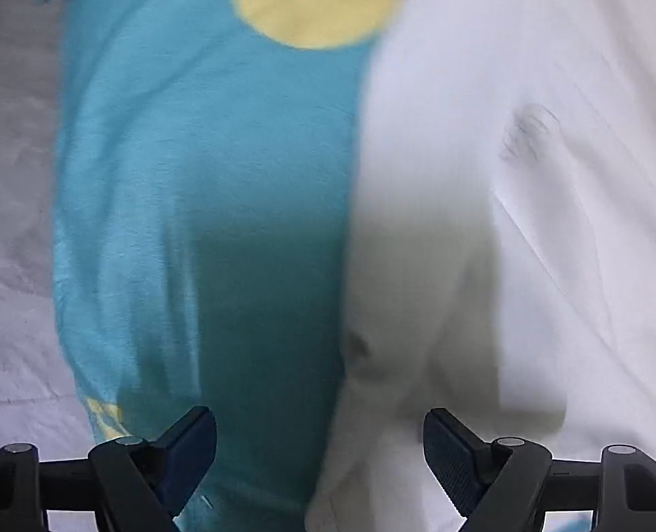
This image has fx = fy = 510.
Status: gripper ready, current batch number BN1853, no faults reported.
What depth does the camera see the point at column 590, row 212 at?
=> 0.197m
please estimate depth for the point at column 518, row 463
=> 0.088m
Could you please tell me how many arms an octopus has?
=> An octopus has eight arms.
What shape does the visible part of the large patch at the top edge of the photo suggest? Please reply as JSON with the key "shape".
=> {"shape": "circle"}
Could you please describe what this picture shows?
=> Two black gripper fingers are held above pieces of soft fabric, one teal with yellow markings and another white, with a pale surface at the left.
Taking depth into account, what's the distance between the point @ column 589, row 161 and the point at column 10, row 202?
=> 0.644m
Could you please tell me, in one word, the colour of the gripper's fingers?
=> Black
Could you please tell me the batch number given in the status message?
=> The batch number is BN1853.
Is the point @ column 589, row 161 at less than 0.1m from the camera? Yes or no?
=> no
